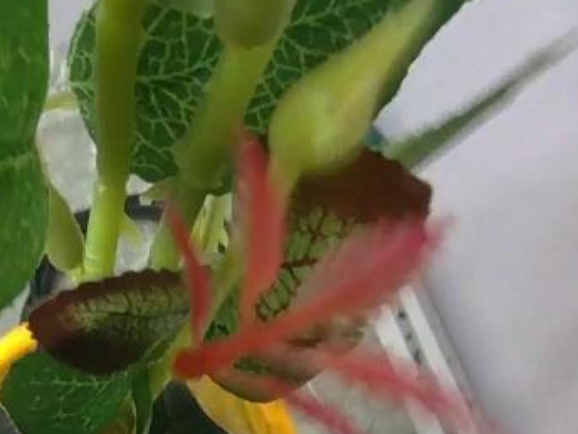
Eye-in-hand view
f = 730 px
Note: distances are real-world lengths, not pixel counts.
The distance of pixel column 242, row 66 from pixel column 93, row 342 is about 3.7 cm.
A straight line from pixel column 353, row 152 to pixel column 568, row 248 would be 30.7 cm long.
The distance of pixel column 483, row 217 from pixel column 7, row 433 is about 39.2 cm.
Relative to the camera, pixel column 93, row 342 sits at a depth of 8.1 cm.
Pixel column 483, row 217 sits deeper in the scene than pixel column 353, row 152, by 35.8 cm.
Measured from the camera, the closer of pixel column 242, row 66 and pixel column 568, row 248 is pixel column 242, row 66.
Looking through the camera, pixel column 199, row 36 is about 9.0 cm away.
